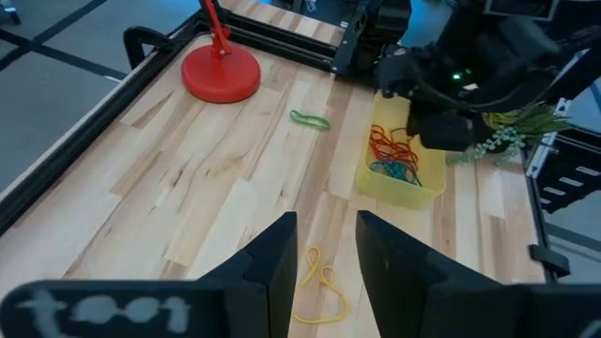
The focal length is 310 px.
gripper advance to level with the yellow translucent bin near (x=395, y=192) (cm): 34.0
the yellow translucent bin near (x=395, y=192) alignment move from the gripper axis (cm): right by 13.4, down by 13.6
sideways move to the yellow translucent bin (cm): right by 13.4
